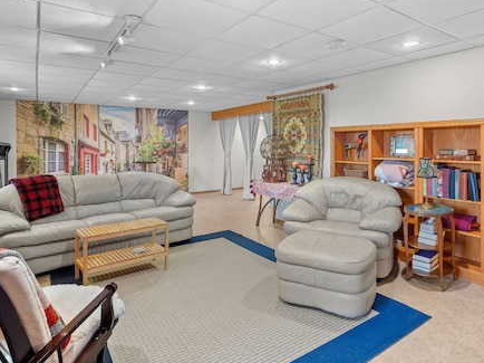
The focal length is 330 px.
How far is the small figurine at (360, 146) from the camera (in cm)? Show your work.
Edge pixels: (364, 132), (357, 158)
Actual span ≈ 36.6 cm
Apparent span = √((364 - 357)² + (158 - 132)²) = 27 px
Distance = focal length × actual span / apparent span = 330 × 36.6 / 27 = 447.3 cm
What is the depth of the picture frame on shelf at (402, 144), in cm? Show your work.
Edge pixels: (389, 146), (414, 146)
Actual span ≈ 30.0 cm
Apparent span = 414 - 389 = 25 px
Distance = focal length × actual span / apparent span = 330 × 30.0 / 25 = 396.0 cm
